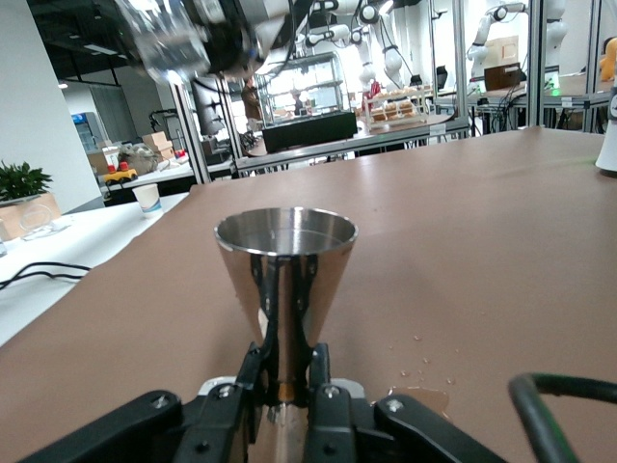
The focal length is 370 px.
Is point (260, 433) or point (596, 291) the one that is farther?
point (596, 291)

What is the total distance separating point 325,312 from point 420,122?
2.12m

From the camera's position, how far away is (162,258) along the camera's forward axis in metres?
0.68

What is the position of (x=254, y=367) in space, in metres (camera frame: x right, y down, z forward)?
(-0.021, 0.049, 0.139)

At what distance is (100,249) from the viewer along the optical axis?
0.83 meters

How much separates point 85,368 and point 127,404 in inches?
13.74

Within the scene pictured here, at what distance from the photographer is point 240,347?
14.87 inches

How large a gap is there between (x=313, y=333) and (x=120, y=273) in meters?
0.62

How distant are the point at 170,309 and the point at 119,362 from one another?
104mm

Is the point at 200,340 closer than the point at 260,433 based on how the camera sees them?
No

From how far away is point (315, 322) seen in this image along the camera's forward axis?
119 millimetres

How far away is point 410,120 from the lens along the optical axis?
206.6 cm

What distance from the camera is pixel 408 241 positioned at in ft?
1.82

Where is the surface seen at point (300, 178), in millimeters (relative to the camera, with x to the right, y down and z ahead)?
(-34, -173, 1144)

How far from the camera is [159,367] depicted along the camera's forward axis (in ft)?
1.22

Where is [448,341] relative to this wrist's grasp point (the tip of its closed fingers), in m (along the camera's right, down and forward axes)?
(0.132, 0.032, 0.166)

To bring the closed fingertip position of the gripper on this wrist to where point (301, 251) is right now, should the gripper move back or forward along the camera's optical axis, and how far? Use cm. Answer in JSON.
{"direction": "back", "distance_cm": 2.8}

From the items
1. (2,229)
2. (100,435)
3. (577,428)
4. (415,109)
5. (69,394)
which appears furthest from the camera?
(415,109)

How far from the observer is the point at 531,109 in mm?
1258

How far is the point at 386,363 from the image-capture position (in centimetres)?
31.9

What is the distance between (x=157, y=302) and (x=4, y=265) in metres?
0.61

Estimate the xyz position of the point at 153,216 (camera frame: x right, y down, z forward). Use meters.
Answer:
(-0.439, -0.053, 1.036)

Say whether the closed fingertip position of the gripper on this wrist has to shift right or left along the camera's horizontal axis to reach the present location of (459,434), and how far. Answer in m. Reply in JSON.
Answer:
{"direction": "right", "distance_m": 0.049}

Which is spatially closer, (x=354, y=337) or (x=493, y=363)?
(x=493, y=363)

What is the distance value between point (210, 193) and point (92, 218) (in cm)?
39.6

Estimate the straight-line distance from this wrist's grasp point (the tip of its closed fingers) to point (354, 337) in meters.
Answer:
0.21

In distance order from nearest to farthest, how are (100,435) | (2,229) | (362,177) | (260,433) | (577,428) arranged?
(100,435) < (260,433) < (577,428) < (362,177) < (2,229)
